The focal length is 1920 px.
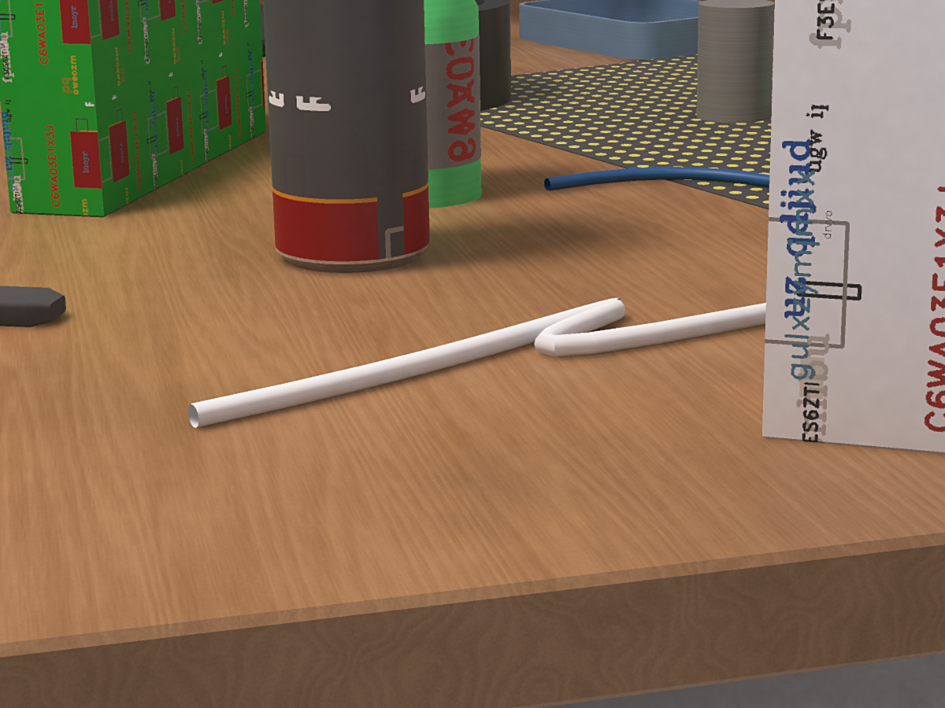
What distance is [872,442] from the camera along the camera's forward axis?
0.470 meters

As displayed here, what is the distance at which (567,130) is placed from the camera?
0.875 m

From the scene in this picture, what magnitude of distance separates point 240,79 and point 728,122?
0.735ft

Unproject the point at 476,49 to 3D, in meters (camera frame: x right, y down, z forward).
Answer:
(0.002, -0.116, 0.729)

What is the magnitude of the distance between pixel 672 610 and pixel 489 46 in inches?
21.81

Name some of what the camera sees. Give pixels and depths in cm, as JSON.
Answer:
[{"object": "tray", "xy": [612, 32], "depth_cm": 108.1}]

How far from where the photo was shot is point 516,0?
1345 mm

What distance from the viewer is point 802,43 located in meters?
0.447

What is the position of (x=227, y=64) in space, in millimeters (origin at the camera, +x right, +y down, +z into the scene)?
(-107, -126, 834)

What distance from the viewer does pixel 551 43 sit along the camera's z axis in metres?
1.131

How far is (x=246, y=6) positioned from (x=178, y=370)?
34.9 centimetres

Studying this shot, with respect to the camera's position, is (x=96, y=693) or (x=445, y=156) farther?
(x=445, y=156)

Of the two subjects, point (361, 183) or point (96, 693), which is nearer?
point (96, 693)

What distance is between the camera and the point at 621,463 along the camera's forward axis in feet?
1.522

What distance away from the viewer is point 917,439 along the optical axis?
46.6 centimetres

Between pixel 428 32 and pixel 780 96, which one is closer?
pixel 780 96

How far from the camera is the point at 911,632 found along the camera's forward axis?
0.423 m

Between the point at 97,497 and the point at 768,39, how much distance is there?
1.696 ft
